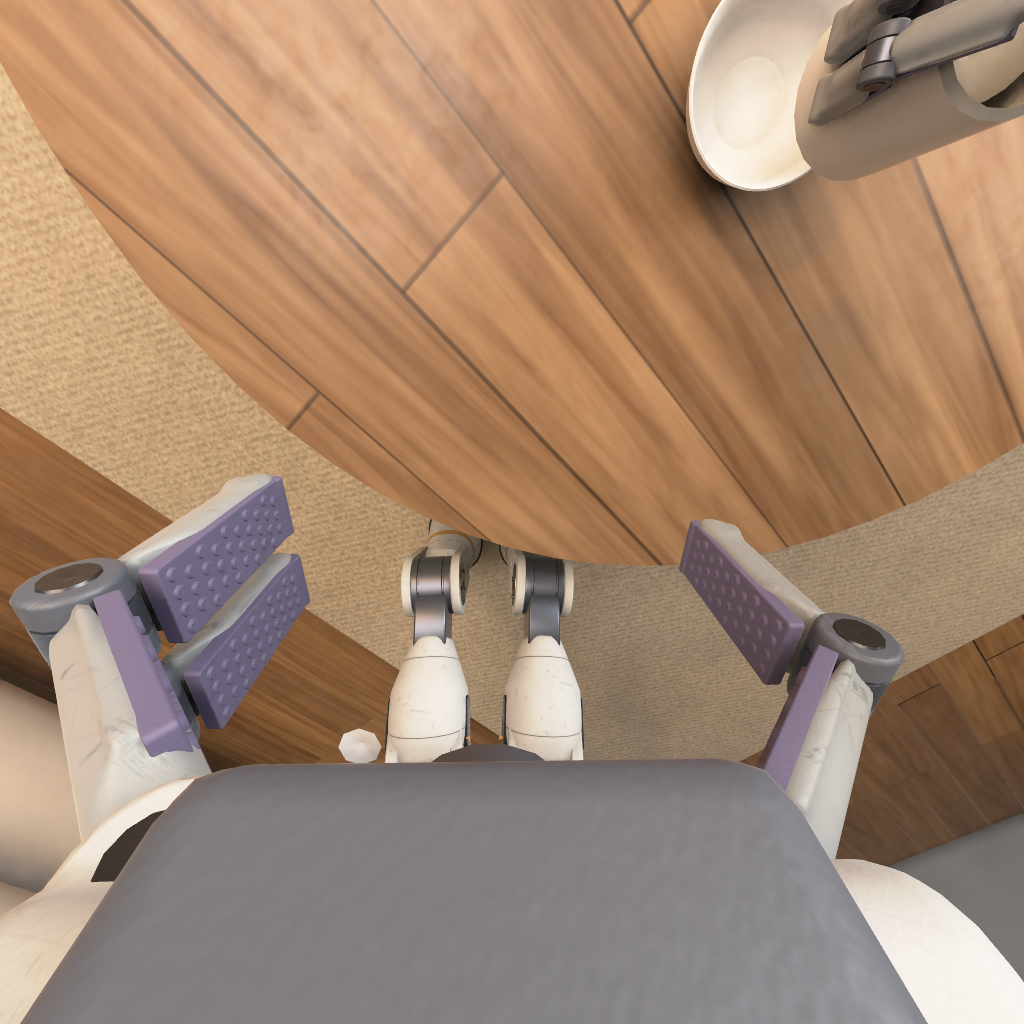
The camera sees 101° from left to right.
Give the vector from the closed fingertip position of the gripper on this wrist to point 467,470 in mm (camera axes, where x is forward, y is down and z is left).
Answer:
(373, -59, 48)

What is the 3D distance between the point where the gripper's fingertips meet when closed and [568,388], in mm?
371

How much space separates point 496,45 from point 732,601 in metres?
0.471

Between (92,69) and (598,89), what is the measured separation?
0.414m

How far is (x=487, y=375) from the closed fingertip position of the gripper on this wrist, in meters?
0.362

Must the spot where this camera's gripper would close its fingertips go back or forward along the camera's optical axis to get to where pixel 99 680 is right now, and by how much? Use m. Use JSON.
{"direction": "back", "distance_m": 0.077}

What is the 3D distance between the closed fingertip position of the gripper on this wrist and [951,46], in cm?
27.7

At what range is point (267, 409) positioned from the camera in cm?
46.6

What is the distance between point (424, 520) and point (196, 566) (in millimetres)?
949

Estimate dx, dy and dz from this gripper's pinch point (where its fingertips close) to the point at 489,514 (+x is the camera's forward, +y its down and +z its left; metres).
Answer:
(0.400, -0.007, 0.023)

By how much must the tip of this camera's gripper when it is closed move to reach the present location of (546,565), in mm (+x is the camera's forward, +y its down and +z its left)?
(512, 72, -58)

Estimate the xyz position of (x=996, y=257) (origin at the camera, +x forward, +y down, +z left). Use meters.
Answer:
(0.422, -0.255, -0.485)

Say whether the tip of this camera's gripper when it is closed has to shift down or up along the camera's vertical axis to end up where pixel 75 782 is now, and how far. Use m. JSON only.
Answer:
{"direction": "down", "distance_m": 0.022}

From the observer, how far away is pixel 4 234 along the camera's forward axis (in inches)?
29.38

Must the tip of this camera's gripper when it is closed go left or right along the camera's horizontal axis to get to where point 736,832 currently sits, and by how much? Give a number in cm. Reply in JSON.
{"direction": "right", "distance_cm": 1.5}

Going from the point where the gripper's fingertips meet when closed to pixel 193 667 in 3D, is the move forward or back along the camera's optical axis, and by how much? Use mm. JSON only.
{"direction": "back", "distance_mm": 42}

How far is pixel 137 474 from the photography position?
0.950 meters

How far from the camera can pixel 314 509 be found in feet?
3.287

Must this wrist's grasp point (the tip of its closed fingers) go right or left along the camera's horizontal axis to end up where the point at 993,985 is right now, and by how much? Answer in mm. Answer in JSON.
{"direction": "right", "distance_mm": 39}

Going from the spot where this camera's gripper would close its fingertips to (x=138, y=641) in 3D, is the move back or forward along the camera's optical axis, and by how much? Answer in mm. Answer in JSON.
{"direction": "back", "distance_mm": 71}
